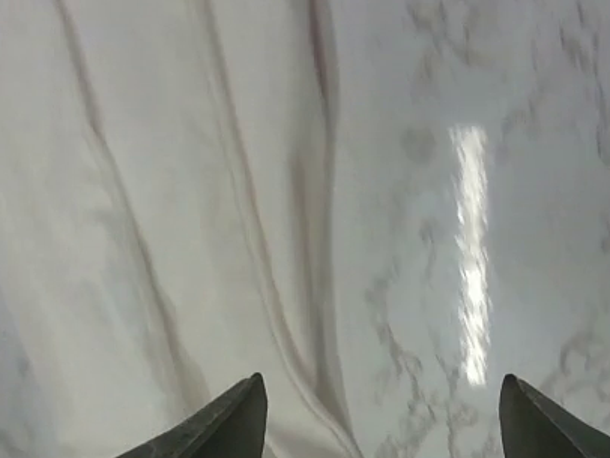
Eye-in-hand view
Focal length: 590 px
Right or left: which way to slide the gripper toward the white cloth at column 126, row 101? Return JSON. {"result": "left"}
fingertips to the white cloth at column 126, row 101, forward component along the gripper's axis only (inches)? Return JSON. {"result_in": 6.4}
